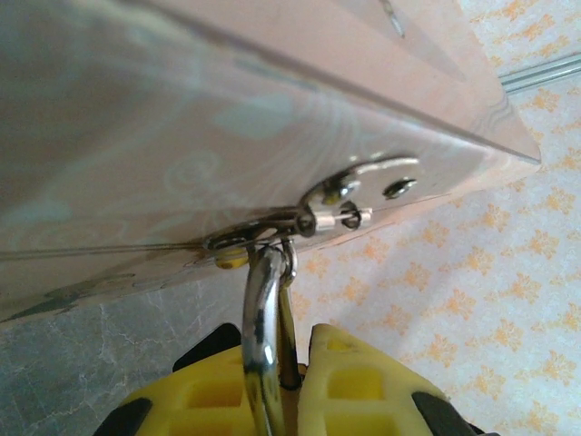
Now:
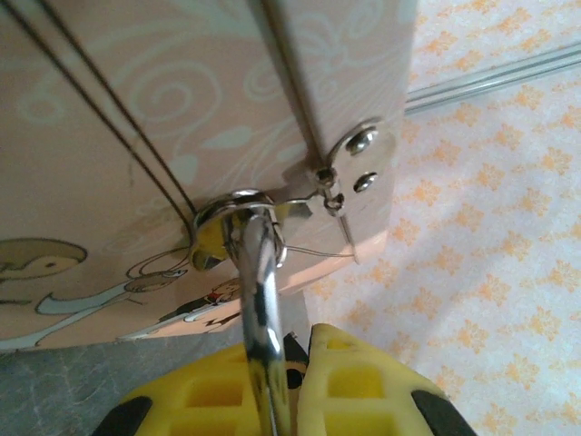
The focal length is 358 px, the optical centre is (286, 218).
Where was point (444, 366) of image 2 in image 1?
hidden
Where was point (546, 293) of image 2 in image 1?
[509, 306]
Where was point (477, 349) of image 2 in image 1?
[447, 362]
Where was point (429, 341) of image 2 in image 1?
[402, 357]
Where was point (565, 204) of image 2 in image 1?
[522, 220]
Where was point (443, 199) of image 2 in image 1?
[410, 217]
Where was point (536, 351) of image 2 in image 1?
[501, 362]
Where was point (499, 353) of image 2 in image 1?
[468, 366]
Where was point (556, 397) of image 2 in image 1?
[521, 406]
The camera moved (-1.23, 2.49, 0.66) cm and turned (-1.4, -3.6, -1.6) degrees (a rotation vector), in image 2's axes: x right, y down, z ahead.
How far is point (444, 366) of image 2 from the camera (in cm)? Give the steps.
Match in image 1: hidden, so can't triangulate
Depth ~ 64.8 cm
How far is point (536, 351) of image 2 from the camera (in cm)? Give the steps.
Match in image 1: (501, 362)
Lens distortion: small
Corrected for the turn = (501, 362) rotated by (1.4, 3.6, 1.6) degrees = (526, 364)
Parallax in y = 364 - 351 = 13 px
Pixels from centre = 364 - 218 = 146 px
Depth = (focal length * move down - pixels from centre * move ahead) / parallax = (358 * 2.49 - 146 * 0.66) / 13 = (891.42 - 96.36) / 13 = 795.06 / 13 = 61.2 cm
